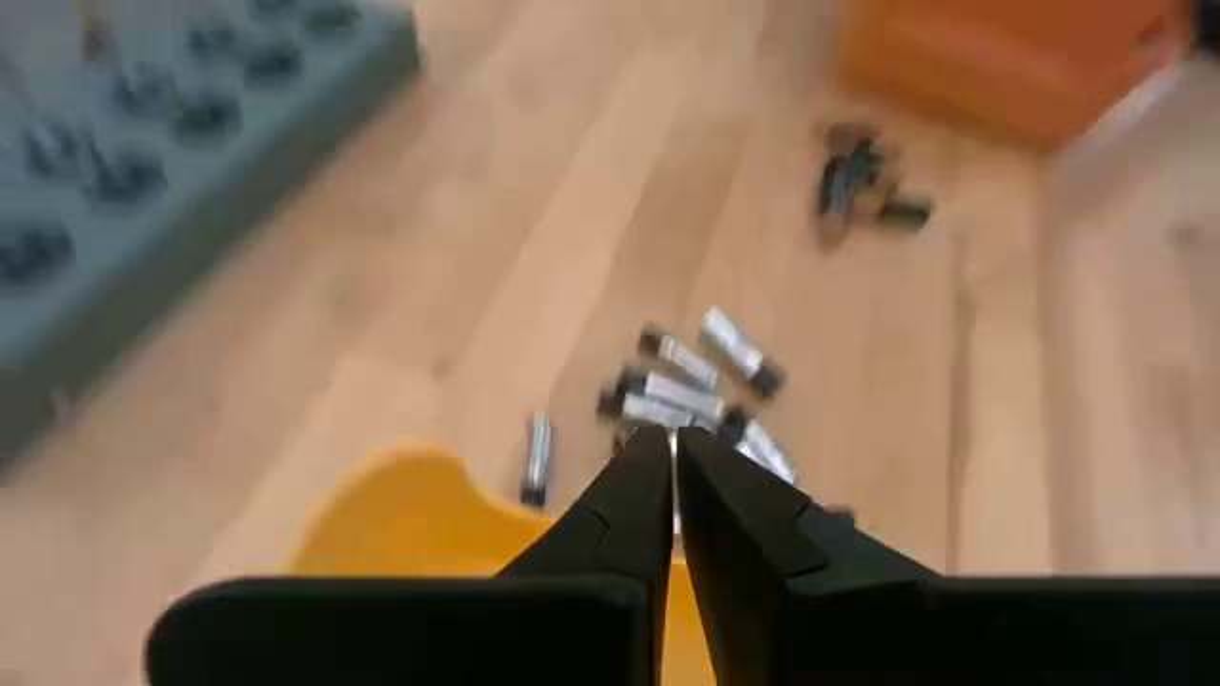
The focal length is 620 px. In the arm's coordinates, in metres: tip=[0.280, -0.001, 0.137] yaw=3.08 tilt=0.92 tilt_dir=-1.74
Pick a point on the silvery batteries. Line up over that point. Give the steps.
Silvery batteries: at (691, 397)
Spot straight below the gripper: (590, 608)
Error right in the image ≈ 0.043 m
Error up in the image ≈ 0.089 m
Image right, in the arm's axes = (cos(yaw), sin(yaw)) = (cos(3.08), sin(3.08)) = (-0.998, 0.062)
Image up, in the arm's axes = (-sin(yaw), cos(yaw)) = (-0.062, -0.998)
Move = error right × image right + error up × image up = 0.043 × (-0.998, 0.062) + 0.089 × (-0.062, -0.998) = (-0.048, -0.086) m
New position = tip + move = (0.280, -0.001) + (-0.048, -0.086) = (0.232, -0.087) m
Length of the move = √((-0.048)² + (-0.086)²) = 0.098 m
Lined up before the move (within 0.02 m)? 0.098 ≥ 0.02, so no
